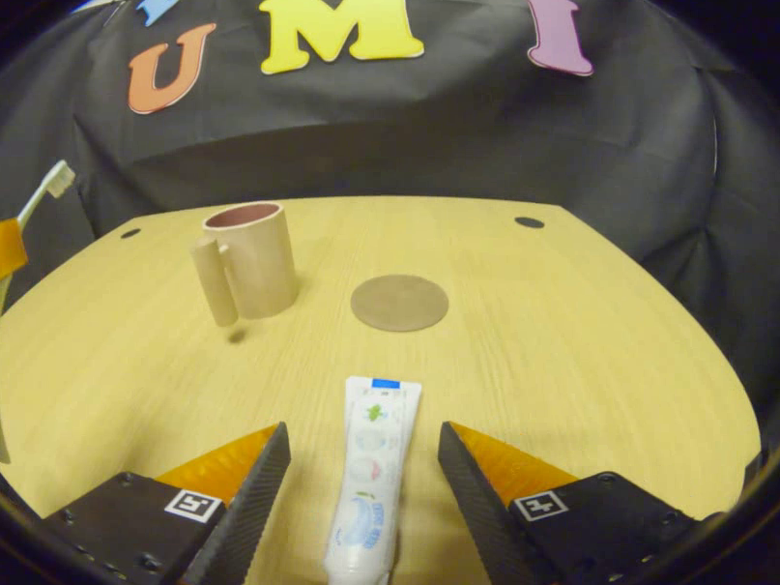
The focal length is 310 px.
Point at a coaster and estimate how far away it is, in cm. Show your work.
Position in the image: (399, 303)
Edges: (351, 303), (448, 303)
Apparent size = 448 − 351 = 97 px
Actual size ≈ 9.0 cm
Depth = focal length × actual size ÷ apparent size = 310 × 9.0 ÷ 97 = 28.8 cm
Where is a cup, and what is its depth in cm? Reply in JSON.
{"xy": [254, 259], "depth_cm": 23.9}
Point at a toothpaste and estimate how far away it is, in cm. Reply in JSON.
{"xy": [370, 482], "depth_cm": 13.3}
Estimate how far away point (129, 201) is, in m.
0.674
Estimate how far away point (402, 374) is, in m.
0.211
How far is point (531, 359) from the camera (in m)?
0.212
